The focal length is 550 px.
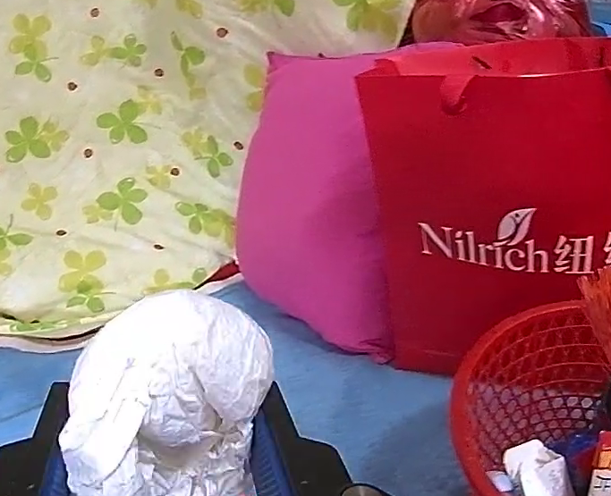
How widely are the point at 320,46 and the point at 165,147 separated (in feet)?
1.454

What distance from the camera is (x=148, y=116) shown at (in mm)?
1115

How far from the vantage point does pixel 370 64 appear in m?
0.666

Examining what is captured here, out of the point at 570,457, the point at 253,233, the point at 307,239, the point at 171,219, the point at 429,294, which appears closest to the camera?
the point at 570,457

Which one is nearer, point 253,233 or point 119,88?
point 253,233

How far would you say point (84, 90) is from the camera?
106.4 cm

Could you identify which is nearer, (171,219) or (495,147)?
(495,147)

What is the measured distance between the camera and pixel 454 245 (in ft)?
1.677

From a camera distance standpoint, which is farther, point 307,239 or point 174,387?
point 307,239

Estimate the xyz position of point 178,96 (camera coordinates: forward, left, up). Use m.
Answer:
(1.093, 0.255, 0.317)

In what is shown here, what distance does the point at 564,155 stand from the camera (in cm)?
40.7

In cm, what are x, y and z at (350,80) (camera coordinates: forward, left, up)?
(68.1, -6.4, 21.1)

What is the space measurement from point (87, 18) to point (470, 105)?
3.038ft

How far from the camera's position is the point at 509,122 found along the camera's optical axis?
1.358 ft

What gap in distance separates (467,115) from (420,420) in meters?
0.308

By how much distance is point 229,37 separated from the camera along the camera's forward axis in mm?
922

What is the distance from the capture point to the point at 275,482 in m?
0.092

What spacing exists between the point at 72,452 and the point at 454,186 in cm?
43.8

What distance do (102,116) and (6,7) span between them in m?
0.330

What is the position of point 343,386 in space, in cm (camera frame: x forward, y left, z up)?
(63.1, -4.8, -16.0)

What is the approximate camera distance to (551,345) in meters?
0.444

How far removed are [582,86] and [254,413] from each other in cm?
38.3

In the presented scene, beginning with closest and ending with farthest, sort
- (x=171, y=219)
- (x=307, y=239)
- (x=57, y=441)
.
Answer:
1. (x=57, y=441)
2. (x=307, y=239)
3. (x=171, y=219)
